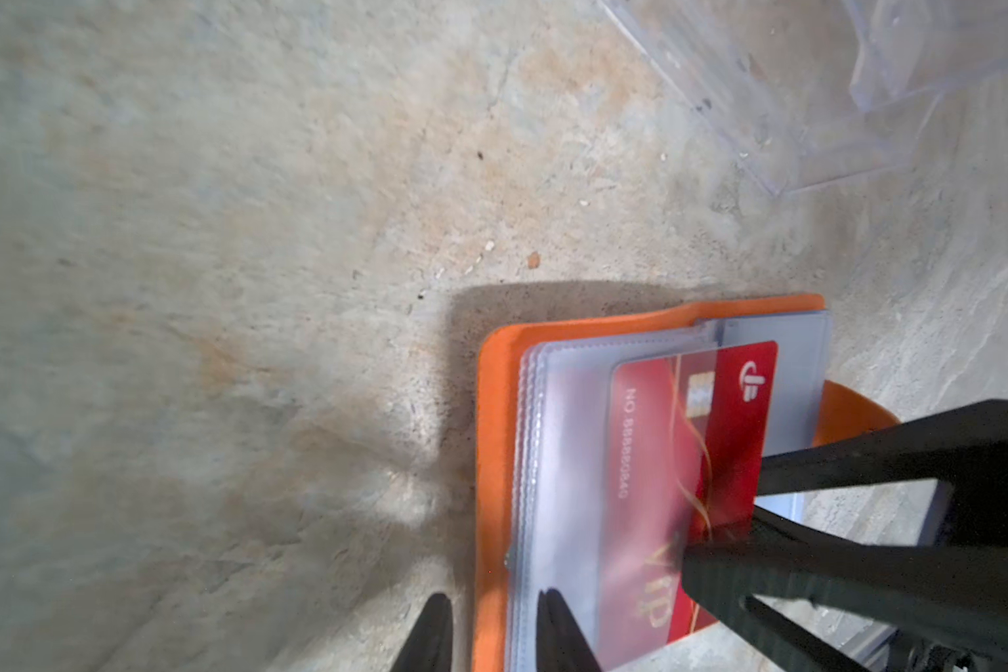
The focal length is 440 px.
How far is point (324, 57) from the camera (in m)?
0.077
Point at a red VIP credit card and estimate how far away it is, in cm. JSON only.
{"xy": [688, 414], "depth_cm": 12.7}
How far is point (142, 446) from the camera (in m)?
0.076
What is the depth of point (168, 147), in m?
0.070
